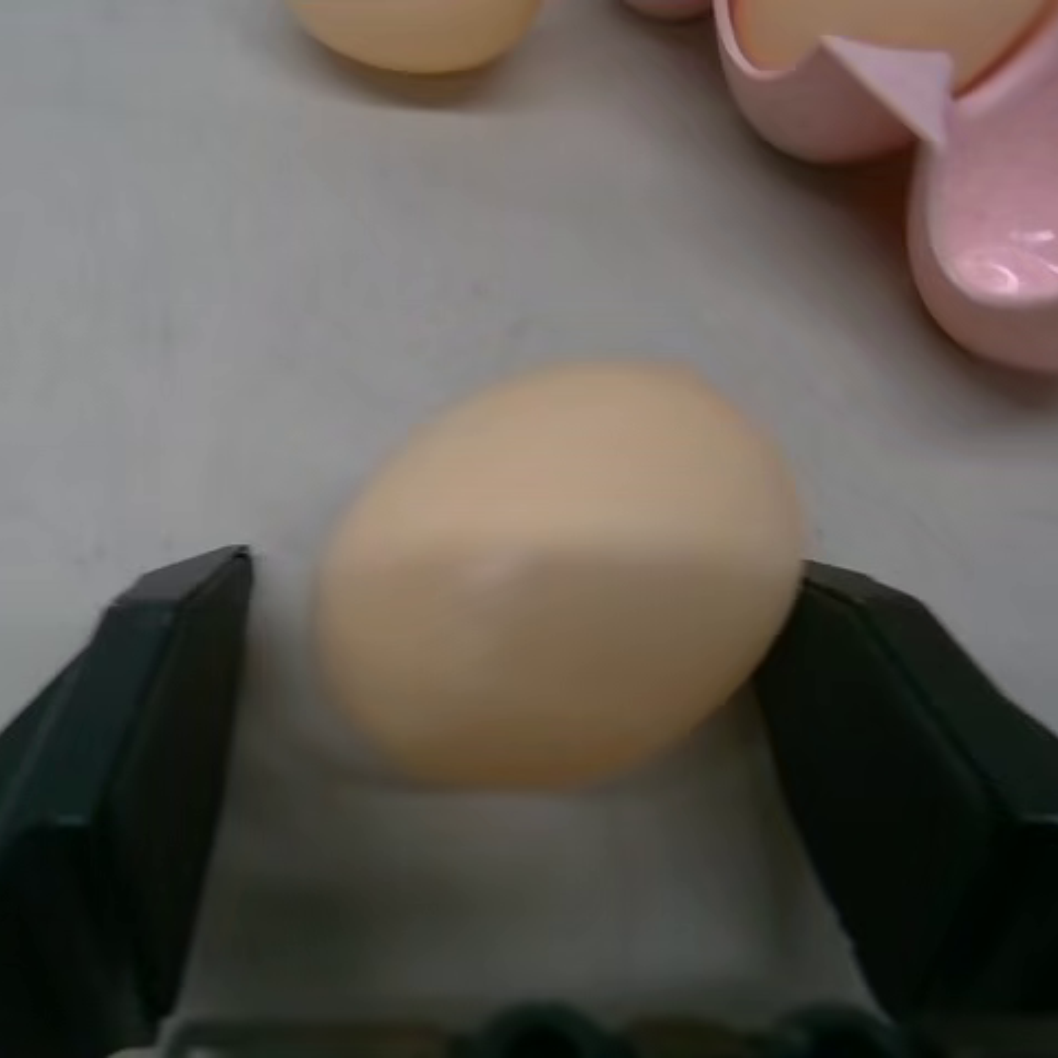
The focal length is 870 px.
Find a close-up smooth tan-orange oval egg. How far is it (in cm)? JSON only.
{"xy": [565, 580], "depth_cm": 7.3}
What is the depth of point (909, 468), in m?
0.111
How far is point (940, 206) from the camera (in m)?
0.102
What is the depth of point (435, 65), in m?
0.134
